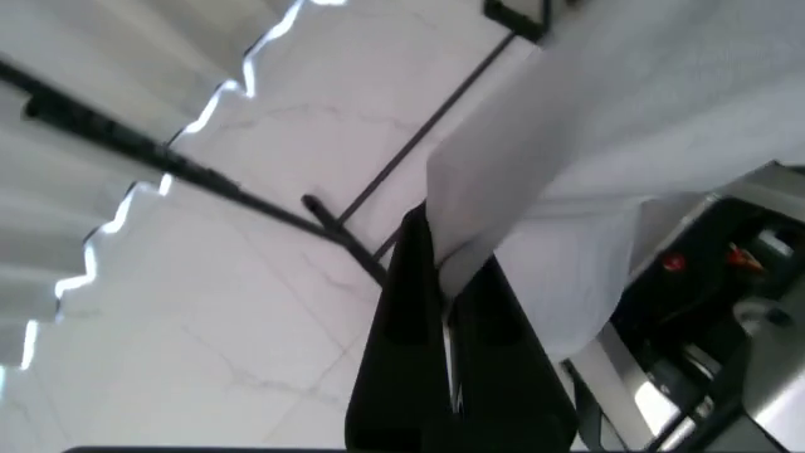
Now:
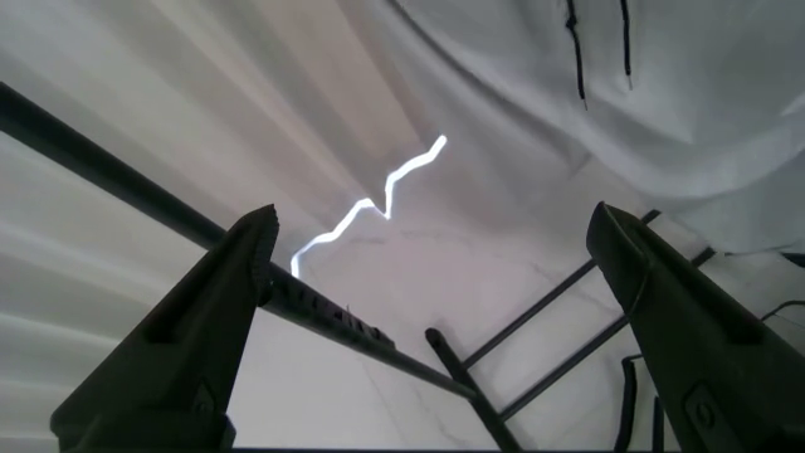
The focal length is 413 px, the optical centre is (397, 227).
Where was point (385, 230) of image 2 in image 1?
[252, 112]
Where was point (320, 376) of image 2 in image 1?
[210, 260]
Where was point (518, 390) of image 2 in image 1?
[389, 232]
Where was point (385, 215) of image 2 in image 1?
[248, 94]
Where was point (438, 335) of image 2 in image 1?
[314, 200]
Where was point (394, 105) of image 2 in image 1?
out of view
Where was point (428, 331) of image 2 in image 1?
[304, 198]
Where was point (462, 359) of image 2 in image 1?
[337, 216]
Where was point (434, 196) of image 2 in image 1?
[296, 69]
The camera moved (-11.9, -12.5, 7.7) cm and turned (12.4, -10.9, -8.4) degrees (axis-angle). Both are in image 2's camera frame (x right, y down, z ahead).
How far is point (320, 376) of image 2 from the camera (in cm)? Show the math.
Match in image 1: (210, 260)
Lens distortion: small
Without the rotation = (210, 260) rotated by (-12.4, 10.9, 8.4) degrees = (285, 326)
Parallax in y = 326 - 376 = -50 px
Pixels from centre = 326 - 227 = 99 px
Depth = (focal length * move down - pixels from centre * move ahead) / parallax = (413 * (-12.5) - 99 * 7.7) / (-50) = (-5162.5 - 762.3) / (-50) = -5924.8 / (-50) = 118.5 cm
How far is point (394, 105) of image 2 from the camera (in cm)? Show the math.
Match in image 1: out of view, so can't triangulate
Depth by eye ≈ 119.9 cm
